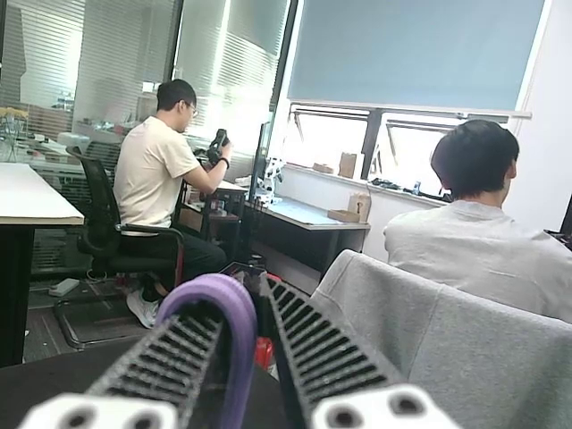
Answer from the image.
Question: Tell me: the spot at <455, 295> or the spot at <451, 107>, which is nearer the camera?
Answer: The spot at <455, 295>

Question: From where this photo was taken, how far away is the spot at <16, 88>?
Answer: ~2.22 meters

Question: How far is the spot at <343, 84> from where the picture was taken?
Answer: ~3.01 meters

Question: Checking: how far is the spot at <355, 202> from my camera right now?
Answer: ~2.87 meters

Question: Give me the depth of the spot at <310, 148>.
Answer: ~3.31 meters

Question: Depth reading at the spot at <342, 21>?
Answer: ~3.02 meters

